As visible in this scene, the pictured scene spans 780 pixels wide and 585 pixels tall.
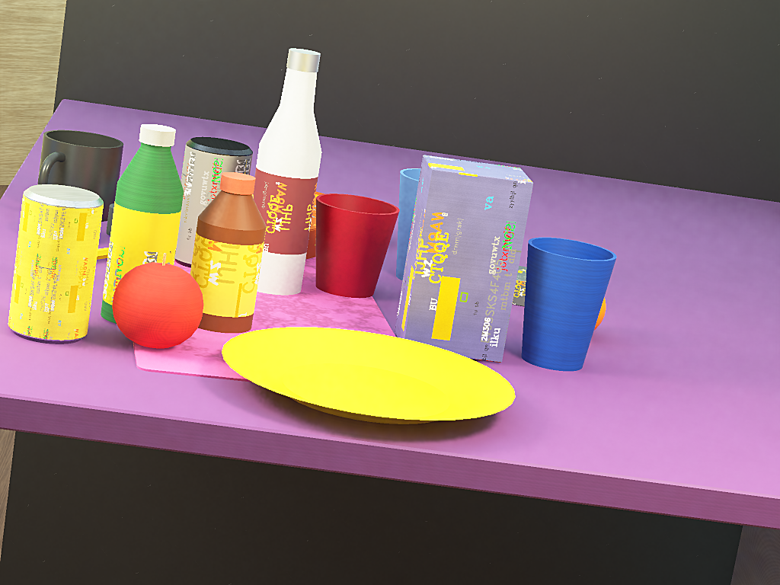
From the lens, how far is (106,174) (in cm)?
215.0

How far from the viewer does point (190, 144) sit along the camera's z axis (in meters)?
2.004

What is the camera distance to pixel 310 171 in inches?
76.91

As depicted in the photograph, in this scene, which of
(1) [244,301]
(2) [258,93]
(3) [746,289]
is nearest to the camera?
(1) [244,301]

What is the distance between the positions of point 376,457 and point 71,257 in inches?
12.26

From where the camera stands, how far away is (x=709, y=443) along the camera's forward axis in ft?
5.653

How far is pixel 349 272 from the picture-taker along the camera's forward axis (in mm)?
1997

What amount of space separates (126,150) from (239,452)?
41.32 inches

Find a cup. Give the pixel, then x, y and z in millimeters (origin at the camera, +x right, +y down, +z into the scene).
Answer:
[563,300], at (156, 7, 1849)

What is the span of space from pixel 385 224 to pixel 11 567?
125.5 centimetres

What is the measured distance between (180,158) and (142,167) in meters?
0.805

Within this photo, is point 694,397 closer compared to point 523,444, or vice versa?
point 523,444

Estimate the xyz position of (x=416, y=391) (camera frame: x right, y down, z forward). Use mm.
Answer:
(22, 82, 1717)

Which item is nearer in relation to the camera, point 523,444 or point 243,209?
point 523,444

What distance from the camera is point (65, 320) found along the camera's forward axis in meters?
1.700

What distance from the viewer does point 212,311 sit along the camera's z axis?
1.807 metres

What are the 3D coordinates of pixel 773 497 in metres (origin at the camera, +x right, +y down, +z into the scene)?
(0.300, 0.160, 1.613)

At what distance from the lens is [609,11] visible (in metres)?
2.863

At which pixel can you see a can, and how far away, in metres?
(55, 263), 1.684 metres
